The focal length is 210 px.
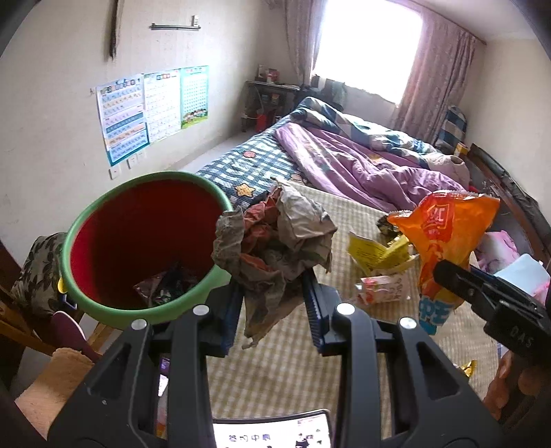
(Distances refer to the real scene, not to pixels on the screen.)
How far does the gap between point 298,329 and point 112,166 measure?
5.134 feet

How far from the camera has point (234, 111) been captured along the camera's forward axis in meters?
2.399

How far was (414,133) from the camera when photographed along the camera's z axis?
2214mm

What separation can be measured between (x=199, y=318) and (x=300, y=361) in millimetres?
175

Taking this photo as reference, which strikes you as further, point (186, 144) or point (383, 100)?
point (383, 100)

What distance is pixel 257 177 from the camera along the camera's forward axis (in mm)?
1039

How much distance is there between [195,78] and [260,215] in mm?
2027

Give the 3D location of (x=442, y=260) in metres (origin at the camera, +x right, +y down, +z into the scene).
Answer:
(0.122, 0.032, 0.116)

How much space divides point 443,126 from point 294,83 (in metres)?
2.089

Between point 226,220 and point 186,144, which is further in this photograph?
point 186,144

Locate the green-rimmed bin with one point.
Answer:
(79, 241)

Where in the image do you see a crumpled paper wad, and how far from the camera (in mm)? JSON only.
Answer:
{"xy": [276, 237], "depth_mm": 101}

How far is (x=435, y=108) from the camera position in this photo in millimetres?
1866

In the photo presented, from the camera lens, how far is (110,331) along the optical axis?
243 millimetres

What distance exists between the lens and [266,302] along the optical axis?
0.094 metres

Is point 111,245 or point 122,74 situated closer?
point 111,245

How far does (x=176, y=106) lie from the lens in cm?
149.6

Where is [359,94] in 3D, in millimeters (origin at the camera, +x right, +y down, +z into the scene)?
(1117, -1595, 2295)

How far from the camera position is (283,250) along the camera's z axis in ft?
0.332

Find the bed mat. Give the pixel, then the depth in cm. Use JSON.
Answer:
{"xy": [282, 369], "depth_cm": 17.9}
